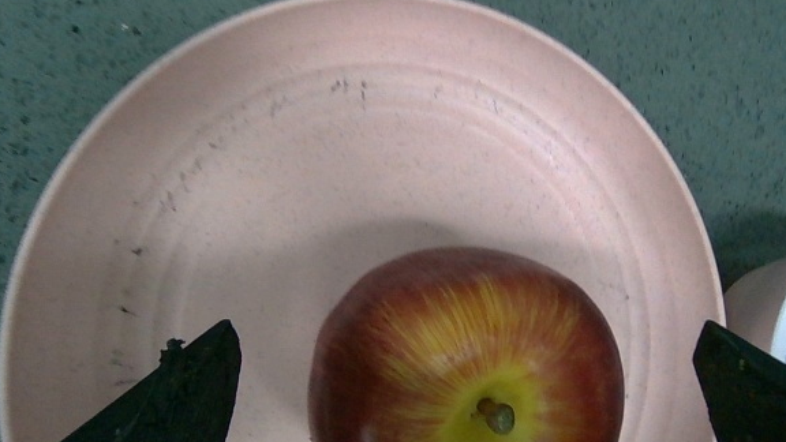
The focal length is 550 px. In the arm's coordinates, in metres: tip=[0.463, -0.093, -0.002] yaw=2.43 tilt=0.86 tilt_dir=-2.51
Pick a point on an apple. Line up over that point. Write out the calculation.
Apple: at (467, 384)
Spot straight below the gripper: (440, 348)
Error right in the picture: about 0.006 m
Error up in the picture: about -0.007 m
Picture right, in the arm's axes = (cos(yaw), sin(yaw)) = (cos(2.43), sin(2.43)) = (-0.757, 0.653)
Picture up, in the arm's axes = (-sin(yaw), cos(yaw)) = (-0.653, -0.757)
Move = error right * picture right + error up * picture up = 0.006 * (-0.757, 0.653) + (-0.007) * (-0.653, -0.757) = (0.000, 0.009) m
New position = tip + move = (0.463, -0.093) + (0.000, 0.009) = (0.463, -0.084) m
Length of the move = sqrt(0.000^2 + 0.009^2) = 0.009 m
Lined up already (within 0.02 m)? 0.009 < 0.02, so yes
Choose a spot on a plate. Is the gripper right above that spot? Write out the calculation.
Plate: at (330, 134)
Spot straight below the gripper: (440, 348)
Error right in the picture: about -0.021 m
Error up in the picture: about 0.077 m
Picture right, in the arm's axes = (cos(yaw), sin(yaw)) = (cos(2.43), sin(2.43)) = (-0.757, 0.653)
Picture up, in the arm's axes = (-sin(yaw), cos(yaw)) = (-0.653, -0.757)
Move = error right * picture right + error up * picture up = -0.021 * (-0.757, 0.653) + 0.077 * (-0.653, -0.757) = (-0.034, -0.072) m
New position = tip + move = (0.463, -0.093) + (-0.034, -0.072) = (0.429, -0.165) m
Length of the move = sqrt((-0.034)^2 + (-0.072)^2) = 0.080 m
Lined up (within 0.02 m)? 0.080 >= 0.02, so no
